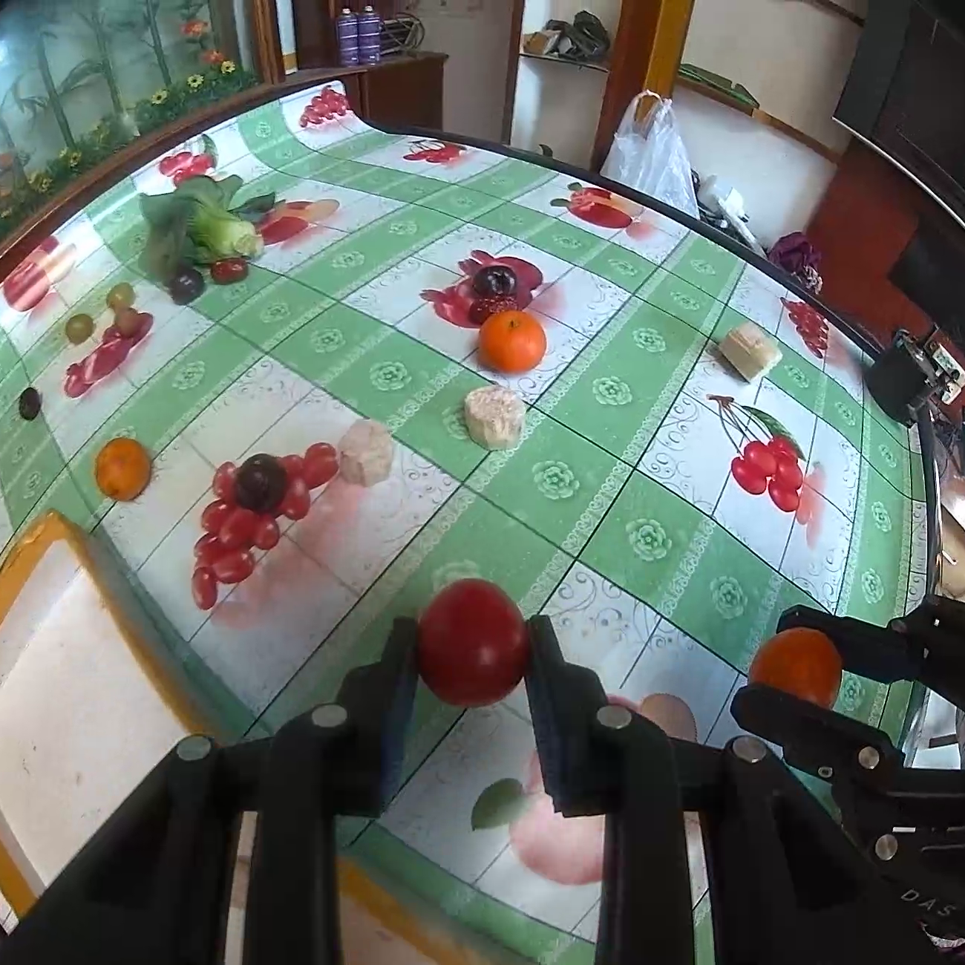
Q1. What's the red tomato at column 473, row 641's width, in centimetres?
A1. 2.6 centimetres

Q2. Who is nearer to the camera, the red tomato at column 473, row 641 or the leafy vegetable at column 193, row 223?
A2. the red tomato

